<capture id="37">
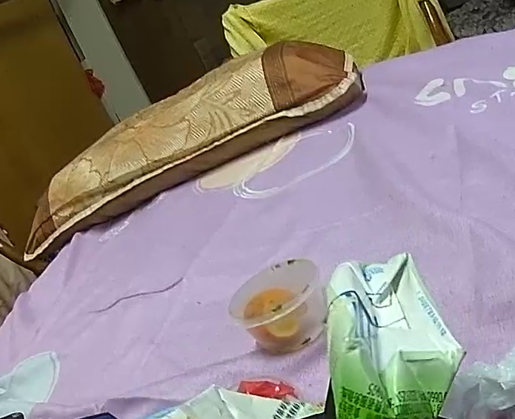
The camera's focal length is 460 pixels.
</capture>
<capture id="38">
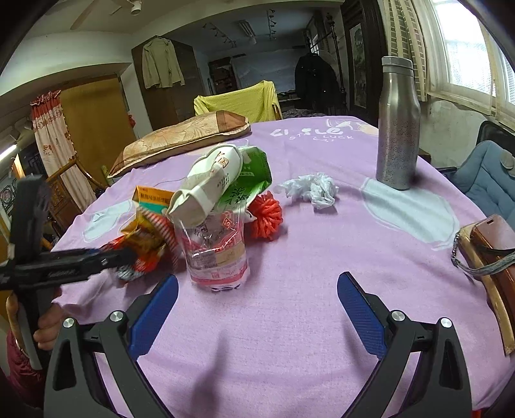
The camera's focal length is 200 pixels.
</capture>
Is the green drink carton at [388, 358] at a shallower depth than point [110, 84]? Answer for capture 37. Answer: Yes
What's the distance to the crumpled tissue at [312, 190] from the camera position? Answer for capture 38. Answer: 26.0 centimetres
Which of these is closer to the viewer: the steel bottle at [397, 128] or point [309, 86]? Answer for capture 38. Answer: The steel bottle at [397, 128]
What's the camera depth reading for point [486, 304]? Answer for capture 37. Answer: 19.8 centimetres
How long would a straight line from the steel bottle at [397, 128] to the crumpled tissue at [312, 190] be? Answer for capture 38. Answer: 16.7 centimetres
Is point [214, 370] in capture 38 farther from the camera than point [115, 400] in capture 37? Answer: No
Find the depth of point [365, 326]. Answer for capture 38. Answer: 7.4 centimetres
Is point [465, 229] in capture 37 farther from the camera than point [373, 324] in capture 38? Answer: Yes
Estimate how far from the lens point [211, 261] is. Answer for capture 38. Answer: 16.2 centimetres
